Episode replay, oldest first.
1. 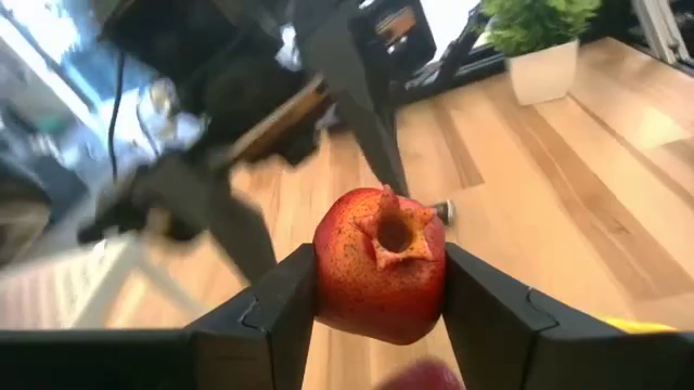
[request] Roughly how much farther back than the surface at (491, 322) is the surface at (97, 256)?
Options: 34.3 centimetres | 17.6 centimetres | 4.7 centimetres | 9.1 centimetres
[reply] 17.6 centimetres
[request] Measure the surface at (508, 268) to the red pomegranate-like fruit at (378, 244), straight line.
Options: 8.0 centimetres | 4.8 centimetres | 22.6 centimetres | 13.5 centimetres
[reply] 22.6 centimetres
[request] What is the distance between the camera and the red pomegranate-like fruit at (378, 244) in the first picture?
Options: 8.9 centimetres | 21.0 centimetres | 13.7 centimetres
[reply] 8.9 centimetres
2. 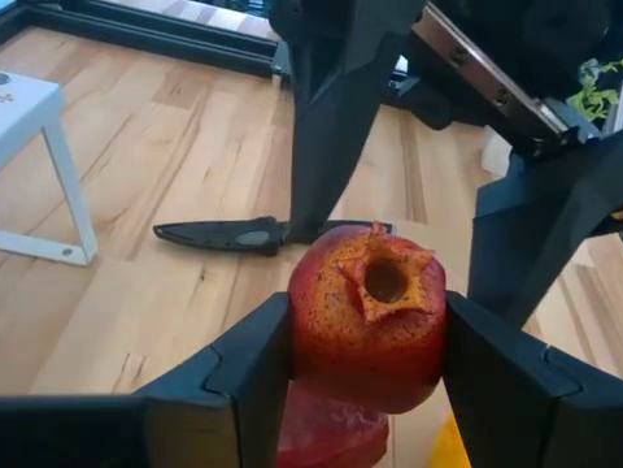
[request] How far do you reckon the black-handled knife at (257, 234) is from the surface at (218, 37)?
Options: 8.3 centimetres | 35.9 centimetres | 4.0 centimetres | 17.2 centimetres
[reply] 35.9 centimetres
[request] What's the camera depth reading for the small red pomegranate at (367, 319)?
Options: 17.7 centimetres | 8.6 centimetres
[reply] 8.6 centimetres
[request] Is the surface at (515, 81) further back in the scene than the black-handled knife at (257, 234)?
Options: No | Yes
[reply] No
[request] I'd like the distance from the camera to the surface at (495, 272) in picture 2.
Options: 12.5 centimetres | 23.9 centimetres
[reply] 12.5 centimetres
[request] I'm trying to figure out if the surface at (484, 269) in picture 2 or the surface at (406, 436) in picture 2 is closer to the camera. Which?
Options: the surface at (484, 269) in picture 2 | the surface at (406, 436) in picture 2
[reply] the surface at (484, 269) in picture 2
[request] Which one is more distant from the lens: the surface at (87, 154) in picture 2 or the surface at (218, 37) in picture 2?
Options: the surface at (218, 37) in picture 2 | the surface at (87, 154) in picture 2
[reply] the surface at (218, 37) in picture 2
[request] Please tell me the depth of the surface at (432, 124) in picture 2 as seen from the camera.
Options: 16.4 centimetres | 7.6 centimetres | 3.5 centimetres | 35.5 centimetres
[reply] 16.4 centimetres
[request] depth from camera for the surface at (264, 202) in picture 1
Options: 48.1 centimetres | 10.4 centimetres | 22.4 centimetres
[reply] 48.1 centimetres
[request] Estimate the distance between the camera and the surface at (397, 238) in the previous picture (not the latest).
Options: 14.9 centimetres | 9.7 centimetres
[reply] 9.7 centimetres
